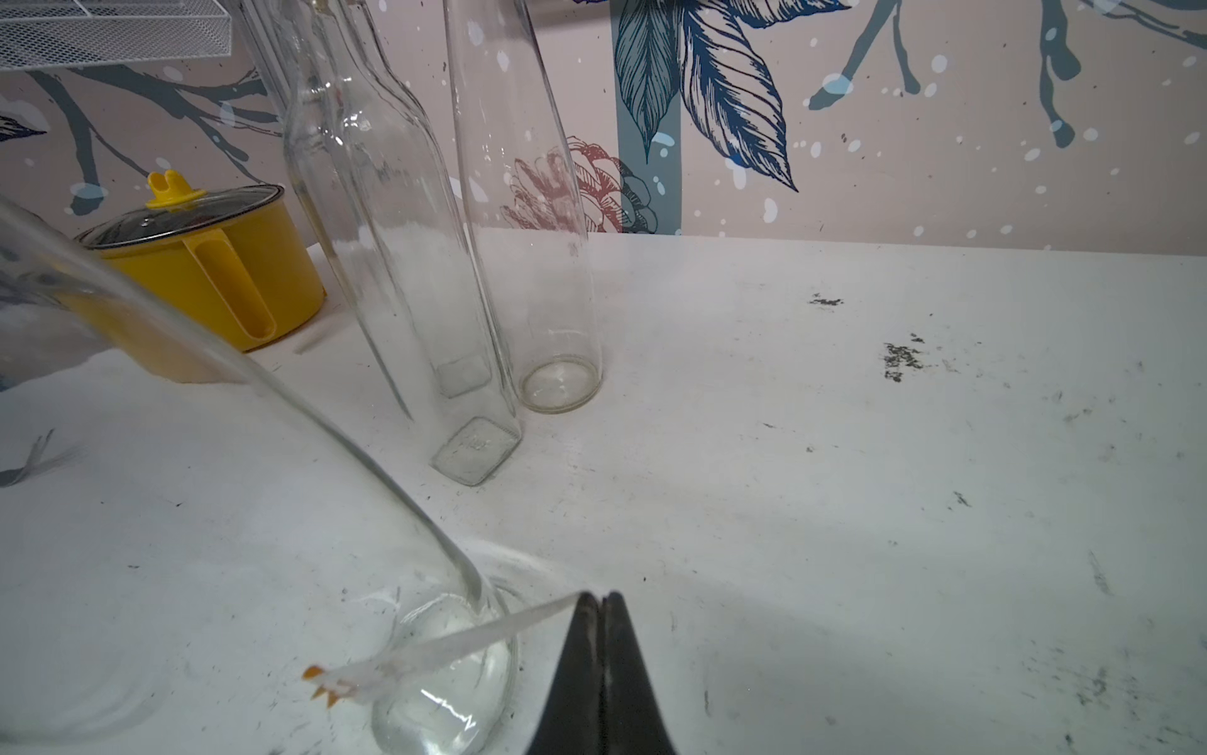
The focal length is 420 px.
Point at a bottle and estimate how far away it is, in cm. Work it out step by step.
Position in the image: (362, 155)
Edge pixels: (330, 262), (456, 213)
Apparent size = √((456 - 330)² + (262 - 213)²) = 135 px
Real size ≈ 6.2 cm
Distance = focal length × real size / apparent size = 420 × 6.2 / 135 = 19.3 cm
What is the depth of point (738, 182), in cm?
53.6
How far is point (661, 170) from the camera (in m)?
0.563
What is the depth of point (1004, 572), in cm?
20.2
